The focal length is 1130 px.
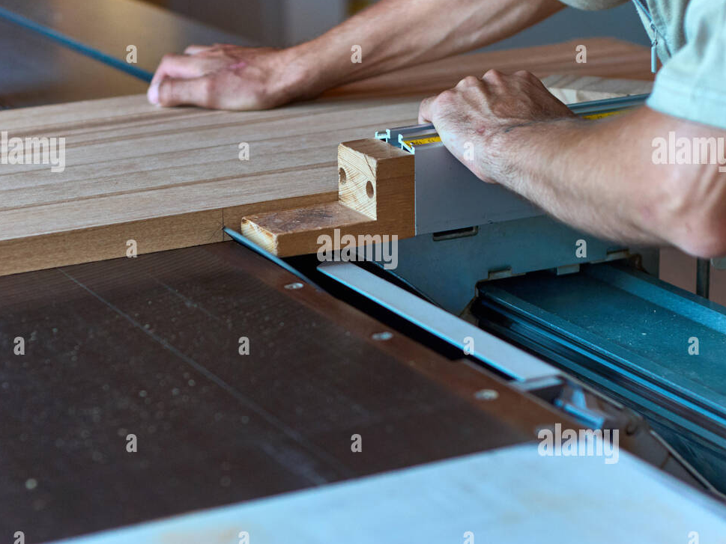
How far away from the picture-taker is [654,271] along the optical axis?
1.37 metres

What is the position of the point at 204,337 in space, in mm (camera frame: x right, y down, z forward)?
(-125, 52, 895)

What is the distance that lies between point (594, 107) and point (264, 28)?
383 centimetres

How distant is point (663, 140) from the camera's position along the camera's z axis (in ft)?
2.85

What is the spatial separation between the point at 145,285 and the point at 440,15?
2.24ft

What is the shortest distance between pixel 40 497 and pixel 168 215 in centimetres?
45

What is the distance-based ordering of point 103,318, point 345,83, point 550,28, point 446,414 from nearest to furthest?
point 446,414 → point 103,318 → point 345,83 → point 550,28

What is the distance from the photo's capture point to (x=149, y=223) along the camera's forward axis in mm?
1068

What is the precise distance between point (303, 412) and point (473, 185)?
17.7 inches

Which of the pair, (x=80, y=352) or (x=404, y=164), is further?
(x=404, y=164)

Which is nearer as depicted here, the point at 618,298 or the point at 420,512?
the point at 420,512

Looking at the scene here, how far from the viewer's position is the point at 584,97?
139 centimetres

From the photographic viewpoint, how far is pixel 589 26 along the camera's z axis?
13.5 ft

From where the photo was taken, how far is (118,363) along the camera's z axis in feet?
2.79

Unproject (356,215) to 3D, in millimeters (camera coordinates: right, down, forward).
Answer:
(-7, -56, 1124)

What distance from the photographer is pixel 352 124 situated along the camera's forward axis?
138 centimetres

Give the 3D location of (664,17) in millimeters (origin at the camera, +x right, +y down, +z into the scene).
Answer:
(303, -255, 1142)

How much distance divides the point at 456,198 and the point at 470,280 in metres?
0.11

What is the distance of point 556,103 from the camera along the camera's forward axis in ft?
3.79

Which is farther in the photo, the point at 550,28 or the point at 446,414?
the point at 550,28

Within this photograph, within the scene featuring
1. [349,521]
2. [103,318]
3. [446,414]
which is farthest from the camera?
[103,318]

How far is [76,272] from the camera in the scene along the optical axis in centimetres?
104

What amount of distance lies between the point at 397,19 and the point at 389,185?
47cm
